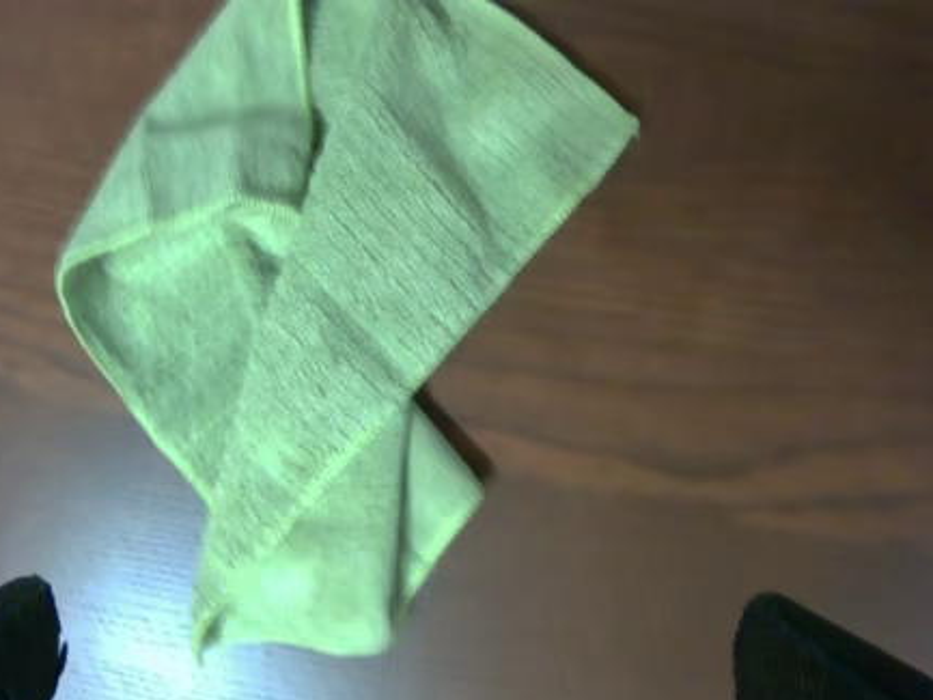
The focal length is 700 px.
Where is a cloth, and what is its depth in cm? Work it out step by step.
Position in the image: (371, 141)
Edge pixels: (83, 218), (434, 366)
Apparent span = √((434 − 83)² + (366 − 218)²) = 381 px
Physical span ≈ 15.1 cm
Distance = focal length × physical span ÷ apparent span = 700 × 15.1 ÷ 381 = 27.7 cm
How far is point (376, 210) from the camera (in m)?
0.278
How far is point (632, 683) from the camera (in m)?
0.297
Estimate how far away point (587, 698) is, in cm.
29.9
